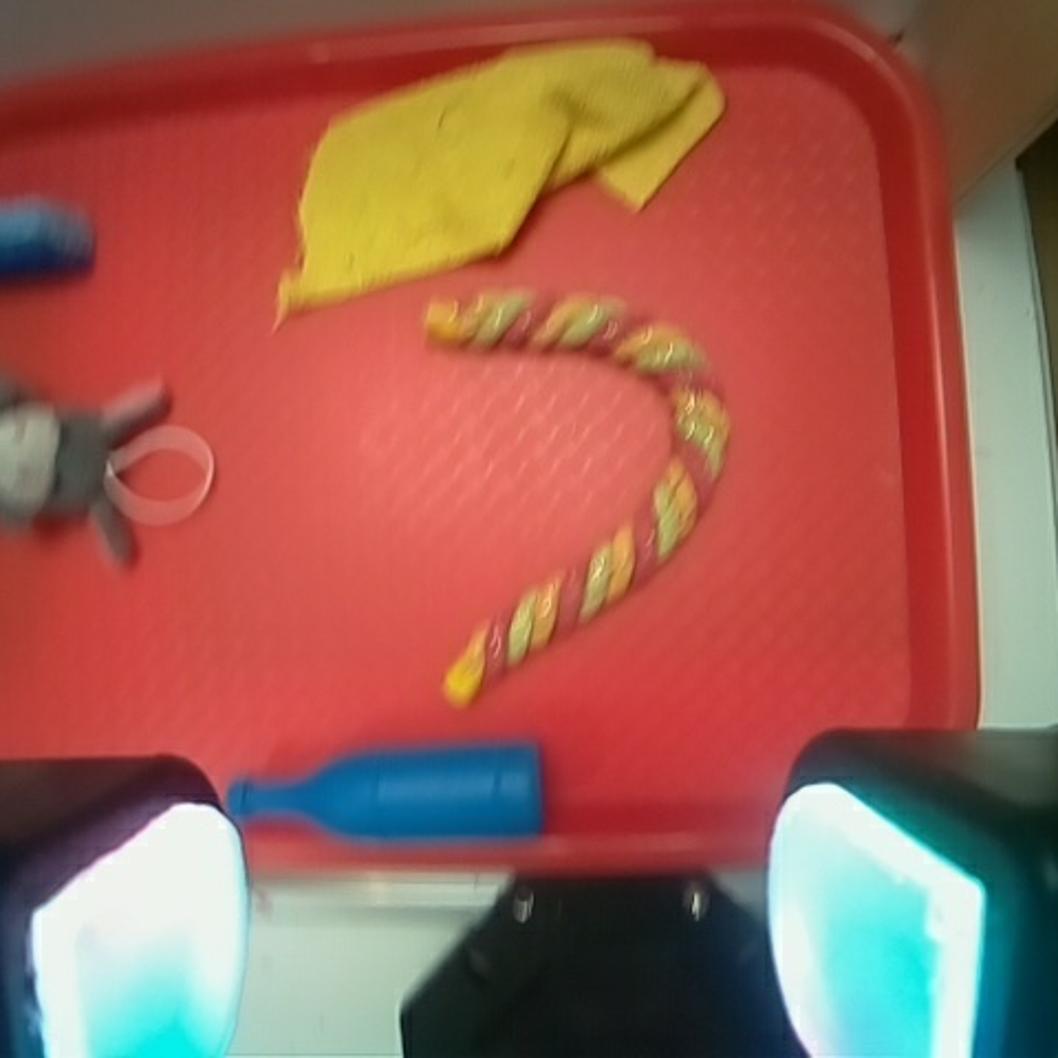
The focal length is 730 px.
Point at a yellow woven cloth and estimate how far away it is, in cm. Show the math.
Pixel: (426, 177)
Edge pixels: (301, 216), (715, 85)
Apparent size = sqrt((715 - 301)**2 + (216 - 85)**2) = 434 px
Real size ~ 16.1 cm
Depth = focal length * real size / apparent size = 730 * 16.1 / 434 = 27.1 cm
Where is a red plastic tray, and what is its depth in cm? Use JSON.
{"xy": [402, 483], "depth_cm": 26.7}
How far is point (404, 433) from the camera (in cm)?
26.8
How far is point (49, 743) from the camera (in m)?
0.278
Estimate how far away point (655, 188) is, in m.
0.261
